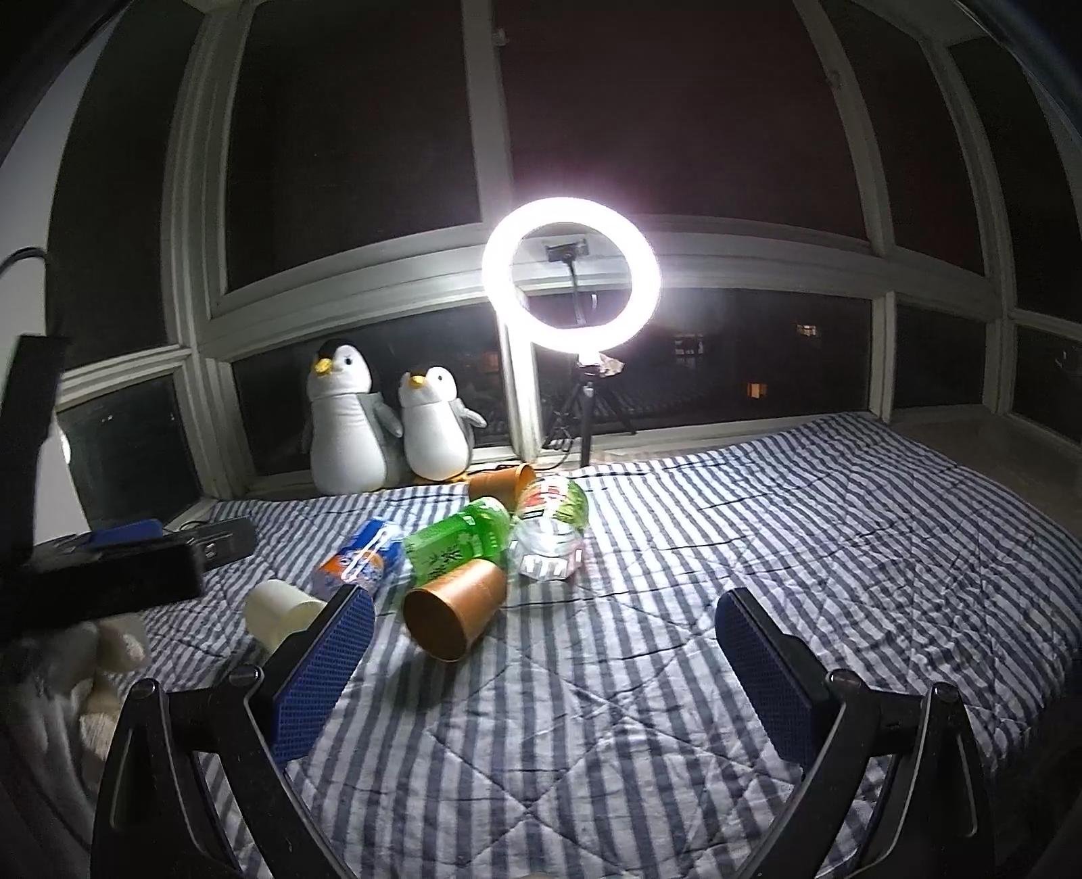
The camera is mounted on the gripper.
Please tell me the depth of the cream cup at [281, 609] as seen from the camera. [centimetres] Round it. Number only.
30
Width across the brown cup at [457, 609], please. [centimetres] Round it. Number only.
6
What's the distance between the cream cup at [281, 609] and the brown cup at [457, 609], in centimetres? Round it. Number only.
16
